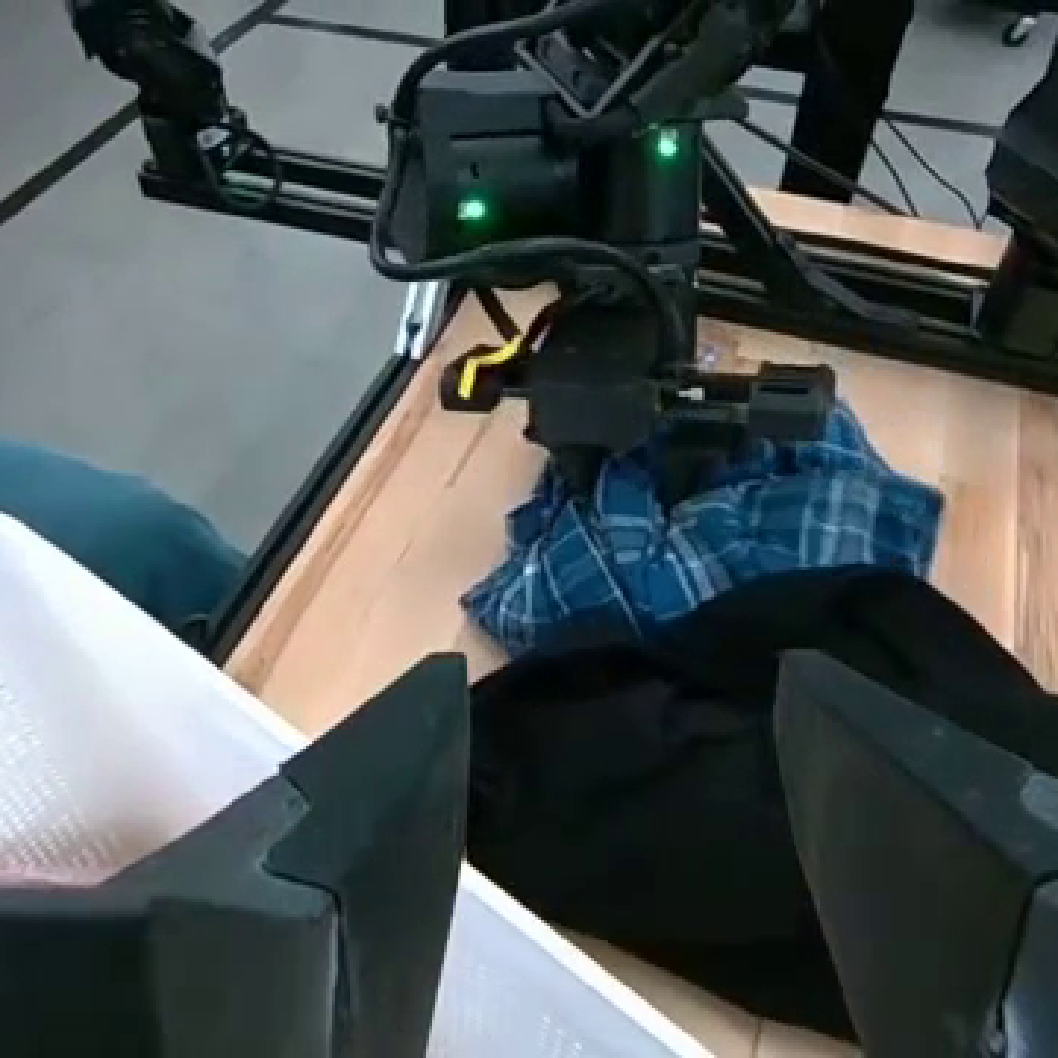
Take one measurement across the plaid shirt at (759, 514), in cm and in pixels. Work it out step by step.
True span ≈ 20.8 cm
Endpoints: (494, 570), (917, 482)
Span in the image = √((917 − 494)² + (570 − 482)²) = 432 px
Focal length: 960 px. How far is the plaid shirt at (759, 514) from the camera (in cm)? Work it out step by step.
Depth = focal length × true span / span in the image = 960 × 20.8 / 432 = 46.2 cm
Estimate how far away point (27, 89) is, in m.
2.737
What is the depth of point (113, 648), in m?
0.231
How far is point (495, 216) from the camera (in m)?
0.363
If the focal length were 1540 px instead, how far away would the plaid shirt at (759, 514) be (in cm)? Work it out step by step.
Depth = focal length × true span / span in the image = 1540 × 20.8 / 432 = 74.1 cm
